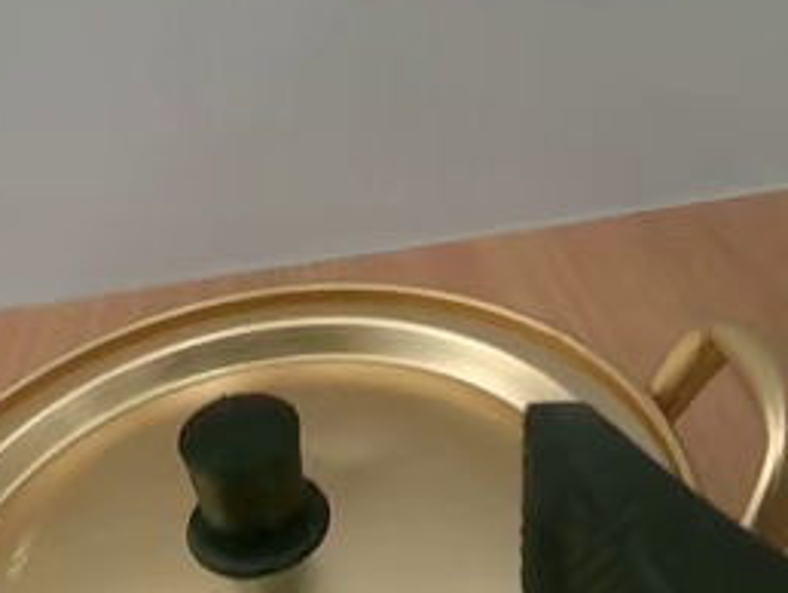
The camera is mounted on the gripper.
The width of the lid knob located at <258, 524> is 0.9 in.
From where the picture was taken, the pot handle located at <719, 346> is about 9.4 in away.
The longest visible dimension of the lid knob located at <258, 524> is 1.3 in.
